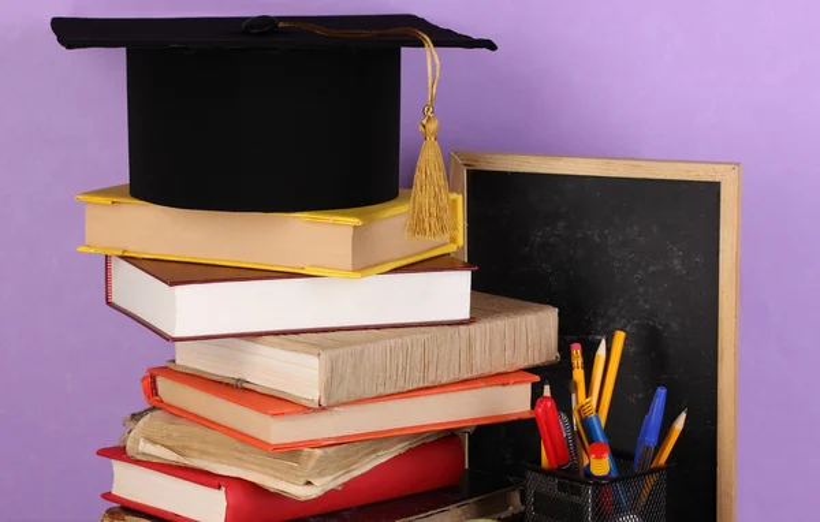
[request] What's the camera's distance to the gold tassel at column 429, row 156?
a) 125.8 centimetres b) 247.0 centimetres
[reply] a
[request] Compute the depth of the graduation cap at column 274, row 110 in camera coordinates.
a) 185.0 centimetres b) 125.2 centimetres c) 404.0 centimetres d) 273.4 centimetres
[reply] b
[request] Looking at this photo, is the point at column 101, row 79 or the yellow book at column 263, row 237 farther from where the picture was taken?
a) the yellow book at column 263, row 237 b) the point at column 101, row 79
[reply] b
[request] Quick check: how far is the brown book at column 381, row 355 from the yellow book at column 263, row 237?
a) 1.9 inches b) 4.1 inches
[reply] b
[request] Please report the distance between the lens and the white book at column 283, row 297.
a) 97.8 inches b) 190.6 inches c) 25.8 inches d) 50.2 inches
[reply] d
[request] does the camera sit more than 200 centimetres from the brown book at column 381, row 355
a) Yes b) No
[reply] b
